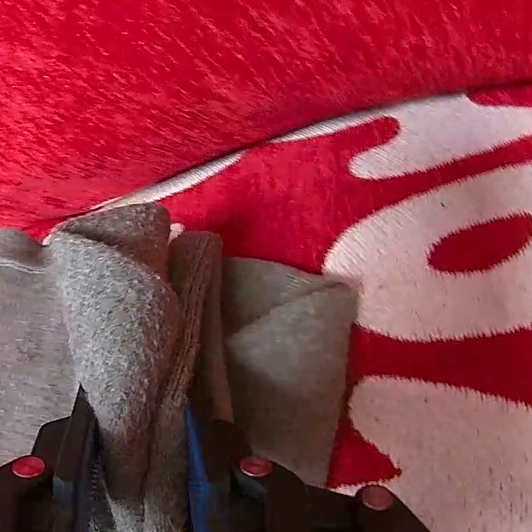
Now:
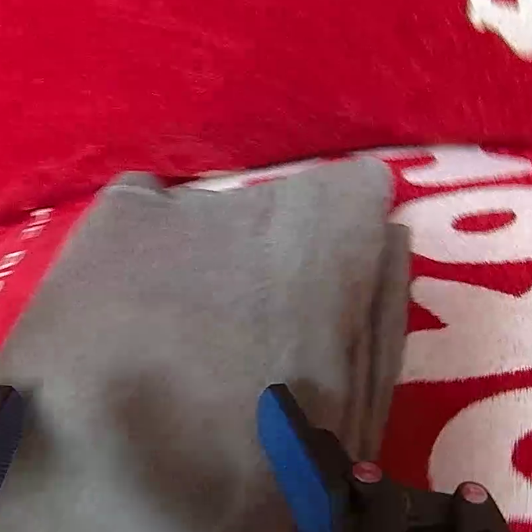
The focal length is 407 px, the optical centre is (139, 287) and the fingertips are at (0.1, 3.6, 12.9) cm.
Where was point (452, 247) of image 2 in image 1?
[433, 309]
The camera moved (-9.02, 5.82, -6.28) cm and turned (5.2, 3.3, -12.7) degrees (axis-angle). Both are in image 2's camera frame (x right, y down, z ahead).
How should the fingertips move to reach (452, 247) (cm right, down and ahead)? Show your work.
Match in image 1: (433, 309)
Lens distortion: too large to triangulate
Depth by eye ≈ 17.5 cm
Right of the camera ≈ 17.3 cm
Down from the camera ≈ -2.2 cm
Offset = (right, down, depth) - fingertips = (17.3, -2.2, 17.5) - (0.1, 3.6, 12.9) = (17.2, -5.8, 4.6) cm
Between the fingers? no
